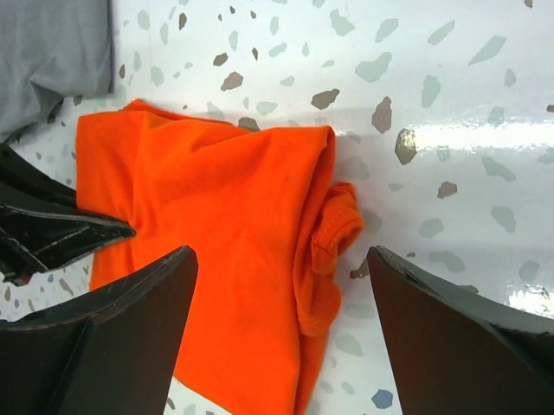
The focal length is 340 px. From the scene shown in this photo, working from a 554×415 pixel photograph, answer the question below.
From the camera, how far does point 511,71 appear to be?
171 millimetres

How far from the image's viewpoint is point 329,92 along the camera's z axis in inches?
8.59

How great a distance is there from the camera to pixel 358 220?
0.187m

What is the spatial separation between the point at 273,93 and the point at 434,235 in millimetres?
141

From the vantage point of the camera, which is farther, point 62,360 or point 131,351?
point 131,351

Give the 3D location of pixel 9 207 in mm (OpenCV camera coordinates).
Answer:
(-201, -4, 247)

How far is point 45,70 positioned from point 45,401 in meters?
0.371

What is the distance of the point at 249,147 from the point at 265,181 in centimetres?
2.4

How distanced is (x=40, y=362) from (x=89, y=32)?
34.8 cm

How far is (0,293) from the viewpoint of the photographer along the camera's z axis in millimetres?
490

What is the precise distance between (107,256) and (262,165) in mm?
193

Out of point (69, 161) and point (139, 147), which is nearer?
point (139, 147)

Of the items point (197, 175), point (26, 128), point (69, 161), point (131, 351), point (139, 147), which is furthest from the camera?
point (26, 128)

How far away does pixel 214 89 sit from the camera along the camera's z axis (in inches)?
10.34

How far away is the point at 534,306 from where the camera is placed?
177mm

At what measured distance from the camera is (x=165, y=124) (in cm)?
25.9

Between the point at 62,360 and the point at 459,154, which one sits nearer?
the point at 62,360

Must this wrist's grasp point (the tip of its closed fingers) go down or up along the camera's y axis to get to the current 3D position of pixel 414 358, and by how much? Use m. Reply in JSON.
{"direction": "down", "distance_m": 0.025}

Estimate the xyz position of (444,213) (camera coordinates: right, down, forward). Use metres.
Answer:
(0.092, 0.000, 0.193)

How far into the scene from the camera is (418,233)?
0.661ft

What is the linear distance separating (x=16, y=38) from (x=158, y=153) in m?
0.263

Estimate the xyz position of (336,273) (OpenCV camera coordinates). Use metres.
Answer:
(0.035, 0.041, 0.231)

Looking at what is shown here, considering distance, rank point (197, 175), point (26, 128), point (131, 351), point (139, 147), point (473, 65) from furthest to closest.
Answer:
point (26, 128) → point (139, 147) → point (197, 175) → point (473, 65) → point (131, 351)

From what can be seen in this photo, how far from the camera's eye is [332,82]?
0.710 ft

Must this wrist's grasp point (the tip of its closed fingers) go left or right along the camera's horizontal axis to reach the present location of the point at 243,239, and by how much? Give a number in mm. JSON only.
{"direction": "left", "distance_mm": 26}

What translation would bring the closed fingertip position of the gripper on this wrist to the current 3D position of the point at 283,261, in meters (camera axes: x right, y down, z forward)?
(0.001, 0.012, 0.058)

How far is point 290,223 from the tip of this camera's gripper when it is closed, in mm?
51
